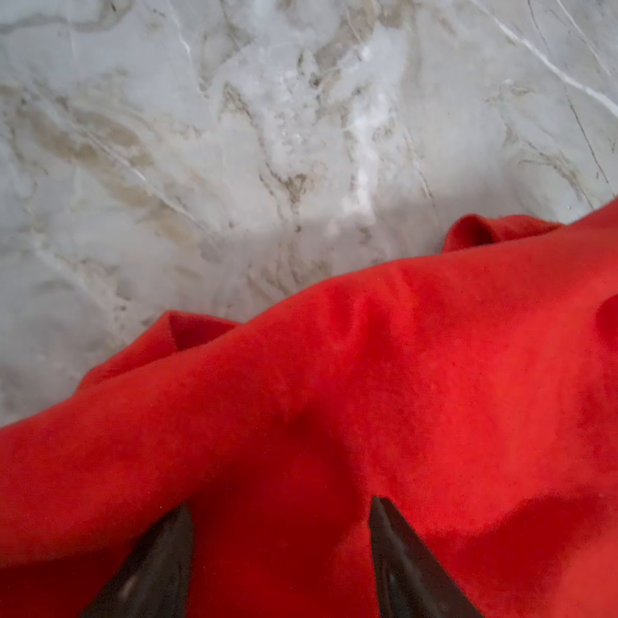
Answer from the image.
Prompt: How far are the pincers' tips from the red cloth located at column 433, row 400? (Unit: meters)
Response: 0.061 m

